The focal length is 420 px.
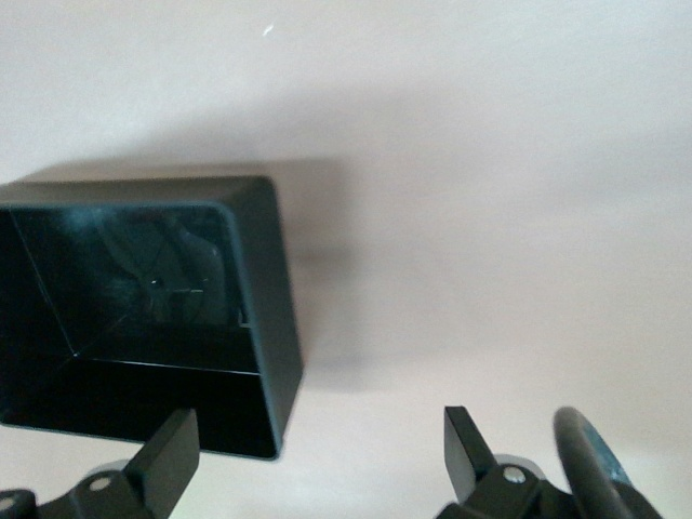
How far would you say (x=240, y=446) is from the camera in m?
0.374

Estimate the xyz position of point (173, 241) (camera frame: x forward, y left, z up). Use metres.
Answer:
(0.389, 0.163, 0.018)

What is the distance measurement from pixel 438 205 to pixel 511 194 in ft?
0.190

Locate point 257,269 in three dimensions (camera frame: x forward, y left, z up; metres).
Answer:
(0.312, 0.068, -0.006)

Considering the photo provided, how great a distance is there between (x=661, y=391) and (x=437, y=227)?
25.6 centimetres

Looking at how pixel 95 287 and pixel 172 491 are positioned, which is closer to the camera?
pixel 172 491

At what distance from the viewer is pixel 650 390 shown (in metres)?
0.378

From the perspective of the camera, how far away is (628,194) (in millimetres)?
312

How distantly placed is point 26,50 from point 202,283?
0.254 m

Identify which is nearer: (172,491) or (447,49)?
(172,491)

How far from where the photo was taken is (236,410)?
404 mm

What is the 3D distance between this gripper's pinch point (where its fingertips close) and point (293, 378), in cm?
25.1

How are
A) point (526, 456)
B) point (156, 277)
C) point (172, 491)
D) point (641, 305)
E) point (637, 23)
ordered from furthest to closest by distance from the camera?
point (526, 456), point (156, 277), point (641, 305), point (637, 23), point (172, 491)

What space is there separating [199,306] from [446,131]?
0.926 ft

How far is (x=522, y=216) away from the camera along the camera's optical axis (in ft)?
1.104

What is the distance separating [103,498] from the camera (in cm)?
9.7

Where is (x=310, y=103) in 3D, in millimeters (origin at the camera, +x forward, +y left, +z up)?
(334, 30, 126)

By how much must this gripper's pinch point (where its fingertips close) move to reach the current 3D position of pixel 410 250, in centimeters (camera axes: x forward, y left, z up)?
(20.7, -6.5, 6.9)

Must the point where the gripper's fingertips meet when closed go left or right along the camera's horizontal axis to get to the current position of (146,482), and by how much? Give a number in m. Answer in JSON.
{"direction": "left", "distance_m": 0.044}

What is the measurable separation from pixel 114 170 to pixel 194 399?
0.236 m

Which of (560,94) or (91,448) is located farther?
(91,448)

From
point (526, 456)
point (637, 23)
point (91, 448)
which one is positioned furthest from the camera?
point (91, 448)

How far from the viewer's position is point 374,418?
466 mm

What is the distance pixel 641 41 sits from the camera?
271 mm

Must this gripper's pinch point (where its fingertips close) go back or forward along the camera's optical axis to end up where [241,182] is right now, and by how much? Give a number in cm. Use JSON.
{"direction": "forward", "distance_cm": 17.1}

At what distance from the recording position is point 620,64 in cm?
27.9

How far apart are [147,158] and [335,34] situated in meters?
0.207
